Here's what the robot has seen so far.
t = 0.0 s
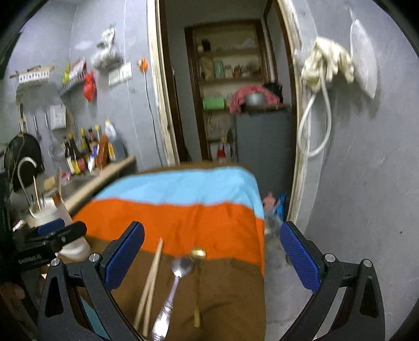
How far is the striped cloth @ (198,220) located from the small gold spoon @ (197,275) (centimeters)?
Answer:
13.8 centimeters
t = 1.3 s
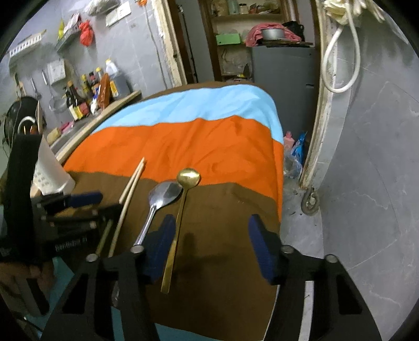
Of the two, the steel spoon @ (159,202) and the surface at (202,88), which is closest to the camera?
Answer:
the steel spoon @ (159,202)
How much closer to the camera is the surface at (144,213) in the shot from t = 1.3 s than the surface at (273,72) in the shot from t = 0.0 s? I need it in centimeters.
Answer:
128.3 centimeters
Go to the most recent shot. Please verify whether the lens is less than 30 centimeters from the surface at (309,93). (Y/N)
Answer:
N
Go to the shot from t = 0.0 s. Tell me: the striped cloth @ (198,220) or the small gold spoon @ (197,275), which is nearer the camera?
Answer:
the small gold spoon
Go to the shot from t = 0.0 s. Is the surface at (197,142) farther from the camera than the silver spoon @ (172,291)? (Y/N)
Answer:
Y
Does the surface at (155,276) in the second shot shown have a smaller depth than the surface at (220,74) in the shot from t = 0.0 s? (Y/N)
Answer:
Y
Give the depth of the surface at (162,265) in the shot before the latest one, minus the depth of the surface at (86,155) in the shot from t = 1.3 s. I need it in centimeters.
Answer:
-7.2 centimeters
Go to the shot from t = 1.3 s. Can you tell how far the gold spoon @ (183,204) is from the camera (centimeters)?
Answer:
16.9 centimeters
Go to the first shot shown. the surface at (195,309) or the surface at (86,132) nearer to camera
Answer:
the surface at (195,309)
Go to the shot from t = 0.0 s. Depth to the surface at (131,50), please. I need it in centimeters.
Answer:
59.3 centimeters
